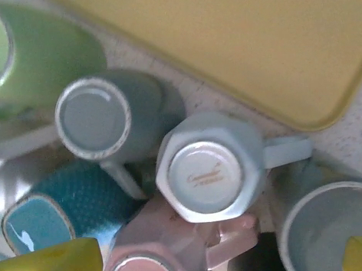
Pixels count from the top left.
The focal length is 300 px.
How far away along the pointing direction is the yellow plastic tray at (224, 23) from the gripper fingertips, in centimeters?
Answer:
Ignoring sideways offset, the yellow plastic tray at (224, 23) is ahead of the fingertips along the gripper's axis by 22.4cm.
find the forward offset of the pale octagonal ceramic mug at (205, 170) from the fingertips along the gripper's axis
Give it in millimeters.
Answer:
The gripper's remaining advance to be level with the pale octagonal ceramic mug at (205, 170) is 85mm.
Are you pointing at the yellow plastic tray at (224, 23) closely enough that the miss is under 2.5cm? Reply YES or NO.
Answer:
NO.
